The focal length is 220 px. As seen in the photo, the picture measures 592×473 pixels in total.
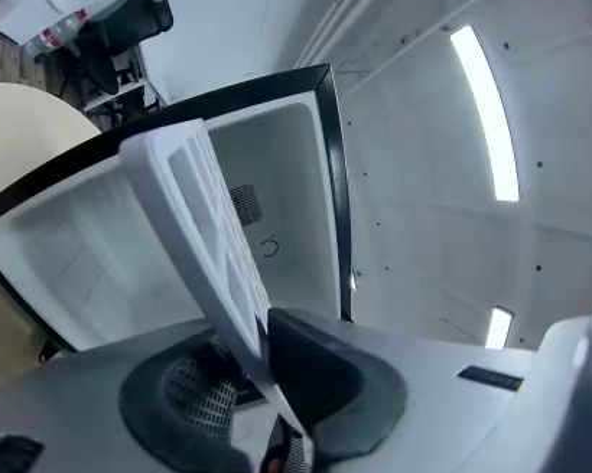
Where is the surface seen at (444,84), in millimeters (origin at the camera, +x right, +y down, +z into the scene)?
(1618, -1499, 1791)

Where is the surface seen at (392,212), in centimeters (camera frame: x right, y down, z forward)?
(154.7, -35.5, 344.6)

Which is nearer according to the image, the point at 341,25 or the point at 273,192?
the point at 273,192

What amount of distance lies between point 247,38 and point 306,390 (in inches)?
120.11

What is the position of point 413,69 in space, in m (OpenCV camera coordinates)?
(1.431, -1.823, 1.980)

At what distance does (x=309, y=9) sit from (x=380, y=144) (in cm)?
206.3

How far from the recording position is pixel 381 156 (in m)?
3.136

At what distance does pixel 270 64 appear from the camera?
260.0cm

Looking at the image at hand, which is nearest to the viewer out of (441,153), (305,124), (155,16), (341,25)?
(305,124)

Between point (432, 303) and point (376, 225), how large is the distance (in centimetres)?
158.3

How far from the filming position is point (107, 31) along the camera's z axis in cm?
81.3

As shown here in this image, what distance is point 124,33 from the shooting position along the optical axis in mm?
937

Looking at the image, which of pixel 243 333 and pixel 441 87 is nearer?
pixel 243 333

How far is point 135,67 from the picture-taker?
130.4cm

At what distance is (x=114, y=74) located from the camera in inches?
47.20

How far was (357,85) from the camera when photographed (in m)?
2.751

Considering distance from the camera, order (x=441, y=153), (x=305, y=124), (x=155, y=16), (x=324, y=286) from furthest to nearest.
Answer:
(x=441, y=153), (x=155, y=16), (x=324, y=286), (x=305, y=124)

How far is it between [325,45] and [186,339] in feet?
9.642

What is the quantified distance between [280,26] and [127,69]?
182.0 cm

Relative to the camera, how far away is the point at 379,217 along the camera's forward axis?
12.352ft

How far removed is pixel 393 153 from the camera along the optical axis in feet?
9.585

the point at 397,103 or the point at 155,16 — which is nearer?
the point at 155,16

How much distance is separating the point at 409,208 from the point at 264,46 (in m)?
2.991
